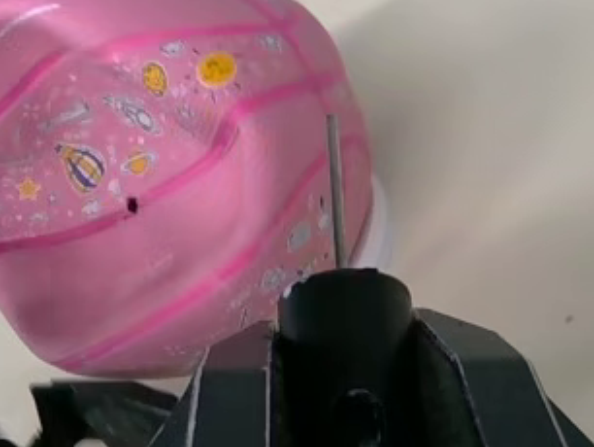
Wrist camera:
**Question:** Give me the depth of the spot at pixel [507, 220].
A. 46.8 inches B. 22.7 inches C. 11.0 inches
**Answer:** C

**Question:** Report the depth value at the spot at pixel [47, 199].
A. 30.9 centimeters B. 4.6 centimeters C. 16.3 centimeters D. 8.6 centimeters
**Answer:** A

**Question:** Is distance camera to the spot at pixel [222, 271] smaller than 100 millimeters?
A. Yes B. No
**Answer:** B

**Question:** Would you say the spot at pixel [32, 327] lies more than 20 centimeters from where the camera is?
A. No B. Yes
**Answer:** B

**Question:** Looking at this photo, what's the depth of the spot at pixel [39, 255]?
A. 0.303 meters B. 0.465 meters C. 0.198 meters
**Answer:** A

